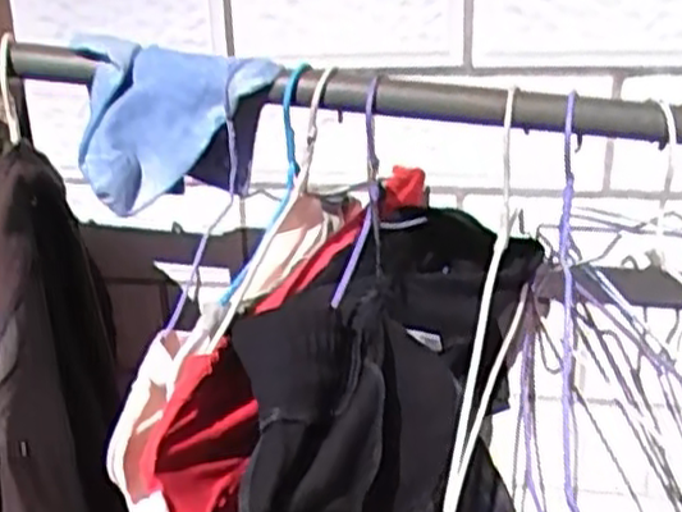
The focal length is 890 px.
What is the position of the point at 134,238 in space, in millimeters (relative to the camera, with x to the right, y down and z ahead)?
(-206, -17, 877)

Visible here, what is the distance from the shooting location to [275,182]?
849 millimetres

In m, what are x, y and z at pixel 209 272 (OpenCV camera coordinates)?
(-0.130, 0.016, 0.872)

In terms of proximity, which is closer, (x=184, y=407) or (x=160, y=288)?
(x=184, y=407)

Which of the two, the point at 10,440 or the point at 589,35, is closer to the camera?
the point at 10,440

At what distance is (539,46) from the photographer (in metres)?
0.76

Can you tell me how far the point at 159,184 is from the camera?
61.3 cm

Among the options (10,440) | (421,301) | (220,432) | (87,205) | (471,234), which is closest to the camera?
(10,440)

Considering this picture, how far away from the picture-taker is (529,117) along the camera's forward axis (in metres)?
0.59

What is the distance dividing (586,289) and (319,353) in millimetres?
376

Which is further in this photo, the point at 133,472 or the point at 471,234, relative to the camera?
the point at 471,234

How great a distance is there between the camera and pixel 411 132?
27.25 inches

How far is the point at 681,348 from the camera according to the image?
84.1 cm

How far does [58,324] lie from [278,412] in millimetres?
267

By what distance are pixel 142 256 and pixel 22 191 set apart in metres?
0.28

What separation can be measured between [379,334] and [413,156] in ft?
0.72

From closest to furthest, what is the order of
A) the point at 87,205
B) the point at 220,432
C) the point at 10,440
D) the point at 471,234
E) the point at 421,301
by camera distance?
the point at 10,440, the point at 220,432, the point at 421,301, the point at 471,234, the point at 87,205

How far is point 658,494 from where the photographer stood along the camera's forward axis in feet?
2.99

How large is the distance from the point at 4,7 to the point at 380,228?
440 mm

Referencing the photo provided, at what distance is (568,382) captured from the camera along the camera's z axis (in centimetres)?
87.1

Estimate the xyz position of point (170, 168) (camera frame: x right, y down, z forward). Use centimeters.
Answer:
(-11.7, -6.0, 60.3)

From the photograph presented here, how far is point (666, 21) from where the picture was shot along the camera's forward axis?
728mm

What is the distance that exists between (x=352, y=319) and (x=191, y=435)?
0.446ft
